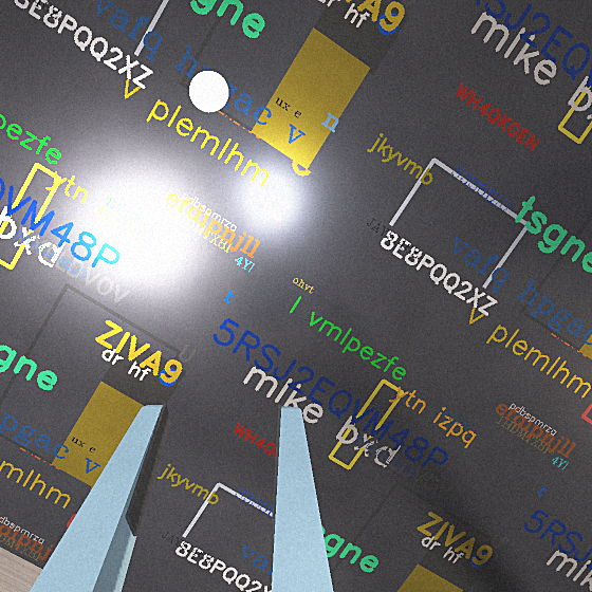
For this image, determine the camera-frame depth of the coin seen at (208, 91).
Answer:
26.2 cm
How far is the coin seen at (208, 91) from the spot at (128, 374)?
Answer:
19.1 cm
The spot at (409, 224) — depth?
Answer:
27.8 cm
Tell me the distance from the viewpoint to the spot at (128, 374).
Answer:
29.0 cm
